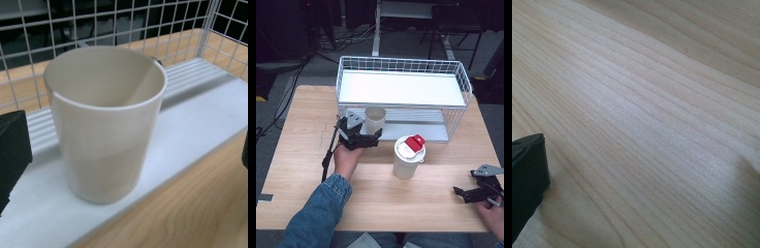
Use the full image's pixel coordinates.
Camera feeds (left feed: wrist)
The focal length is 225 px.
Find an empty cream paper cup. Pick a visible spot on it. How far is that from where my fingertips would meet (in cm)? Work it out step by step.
Where the fingertips would meet: at (141, 128), depth ~ 11.2 cm
Empty cream paper cup: at (105, 124), depth ~ 11.5 cm
Forward = object depth - fingertip depth = 11.5 - 11.2 = 0.3 cm
Right of the fingertips ~ -1.8 cm
Down from the fingertips ~ -0.2 cm
Total distance = sqrt(forward**2 + right**2 + down**2) = sqrt(0.3**2 + (-1.8)**2 + (-0.2)**2) = 1.8 cm
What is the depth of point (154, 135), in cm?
24.0
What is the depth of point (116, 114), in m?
0.110
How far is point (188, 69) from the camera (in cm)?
35.8
